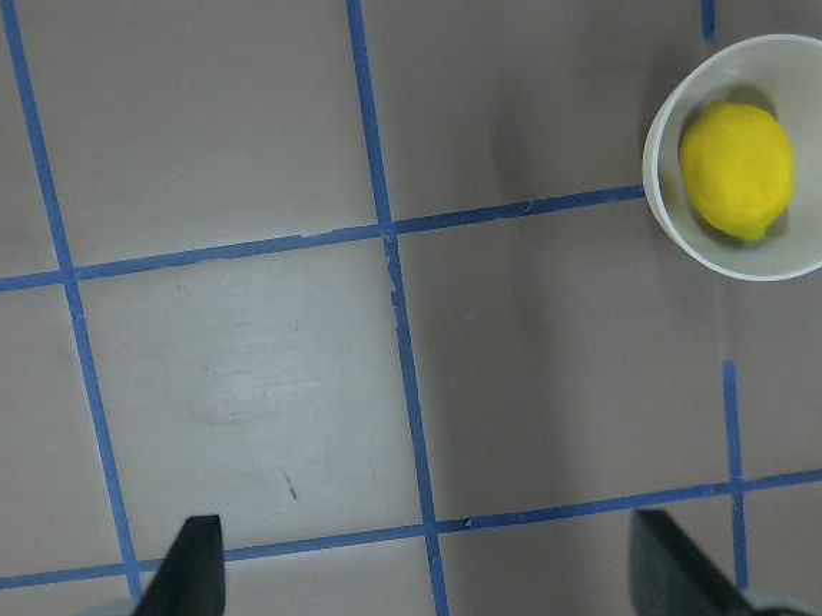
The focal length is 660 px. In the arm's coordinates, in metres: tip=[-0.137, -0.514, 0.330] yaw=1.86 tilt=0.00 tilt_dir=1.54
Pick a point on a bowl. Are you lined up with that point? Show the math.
Bowl: at (772, 70)
Spot straight below the gripper: (389, 313)
Gap right in the picture ≈ 0.255 m
Gap up in the picture ≈ 0.163 m
Picture right, in the arm's axes = (cos(yaw), sin(yaw)) = (cos(1.86), sin(1.86)) = (-0.285, 0.958)
Picture up, in the arm's axes = (-sin(yaw), cos(yaw)) = (-0.958, -0.285)
Move = gap right × picture right + gap up × picture up = 0.255 × (-0.285, 0.958) + 0.163 × (-0.958, -0.285) = (-0.229, 0.198) m
Target = tip + move = (-0.137, -0.514) + (-0.229, 0.198) = (-0.366, -0.316) m
Distance to move = √((-0.229)² + 0.198²) = 0.303 m
Lined up (within 0.02 m)? 0.303 ≥ 0.02, so no
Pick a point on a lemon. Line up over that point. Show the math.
Lemon: at (736, 152)
Spot straight below the gripper: (389, 313)
Gap right in the picture ≈ 0.220 m
Gap up in the picture ≈ 0.109 m
Picture right, in the arm's axes = (cos(yaw), sin(yaw)) = (cos(1.86), sin(1.86)) = (-0.285, 0.958)
Picture up, in the arm's axes = (-sin(yaw), cos(yaw)) = (-0.958, -0.285)
Move = gap right × picture right + gap up × picture up = 0.220 × (-0.285, 0.958) + 0.109 × (-0.958, -0.285) = (-0.167, 0.180) m
Target = tip + move = (-0.137, -0.514) + (-0.167, 0.180) = (-0.304, -0.334) m
Distance to move = √((-0.167)² + 0.180²) = 0.246 m
Lined up already (within 0.02 m)? 0.246 ≥ 0.02, so no
